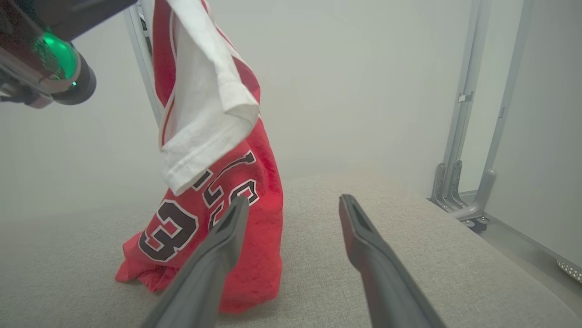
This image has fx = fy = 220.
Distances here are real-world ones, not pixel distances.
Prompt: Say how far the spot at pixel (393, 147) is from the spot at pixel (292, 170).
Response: Approximately 15.3 inches.

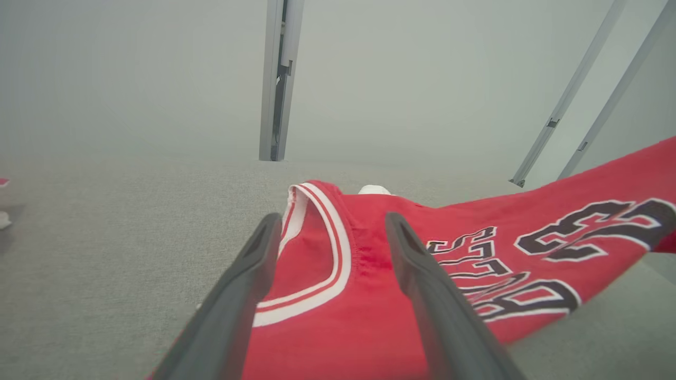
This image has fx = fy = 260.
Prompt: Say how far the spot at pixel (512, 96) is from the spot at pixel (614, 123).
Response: Approximately 13.4 inches.

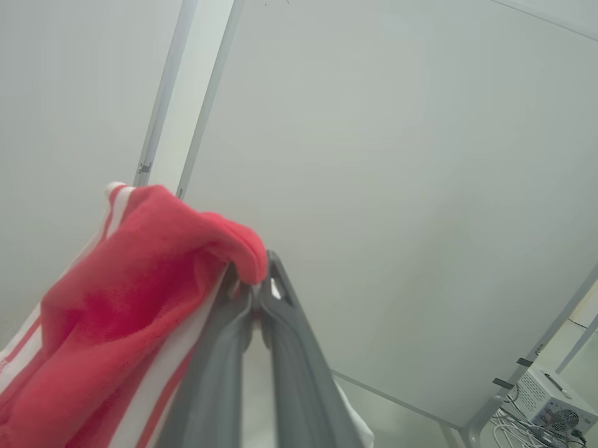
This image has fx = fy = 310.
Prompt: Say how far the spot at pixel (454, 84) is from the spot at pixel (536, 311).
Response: Approximately 22.8 inches.

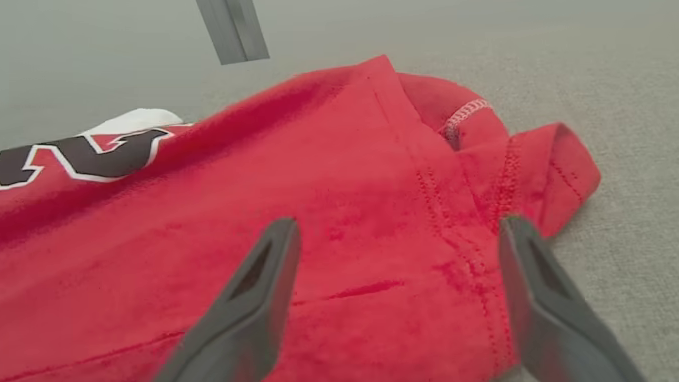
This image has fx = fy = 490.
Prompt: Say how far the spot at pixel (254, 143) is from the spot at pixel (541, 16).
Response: Approximately 21.1 inches.

